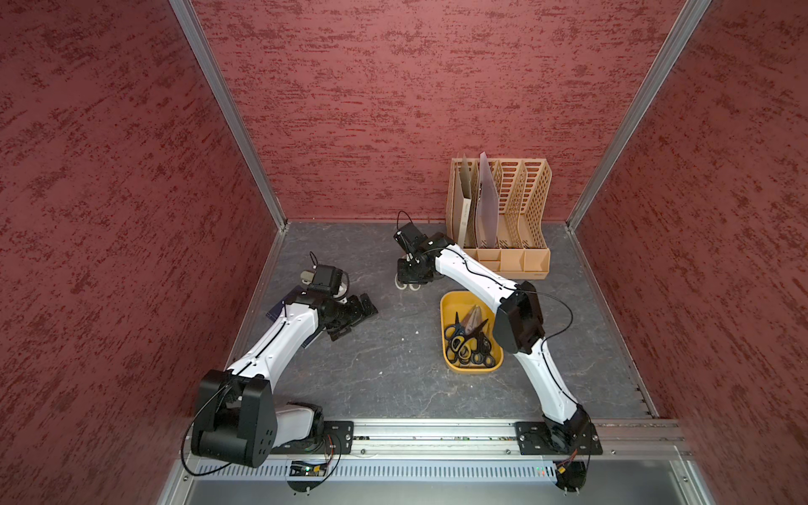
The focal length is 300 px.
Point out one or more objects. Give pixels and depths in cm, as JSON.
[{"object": "translucent purple document folder", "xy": [487, 231], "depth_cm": 119.0}, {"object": "aluminium base rail", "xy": [388, 437], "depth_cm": 77.2}]
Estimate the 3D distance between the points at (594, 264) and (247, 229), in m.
1.250
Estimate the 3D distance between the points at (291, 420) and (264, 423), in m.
0.164
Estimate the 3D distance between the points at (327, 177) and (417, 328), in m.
0.625
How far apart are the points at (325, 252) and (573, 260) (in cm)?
92.3
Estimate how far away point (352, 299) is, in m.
0.782
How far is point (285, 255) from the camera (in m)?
1.131
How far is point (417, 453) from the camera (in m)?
0.746
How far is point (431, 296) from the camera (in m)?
1.019
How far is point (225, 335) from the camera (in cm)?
91.7
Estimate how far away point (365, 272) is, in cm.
107.9
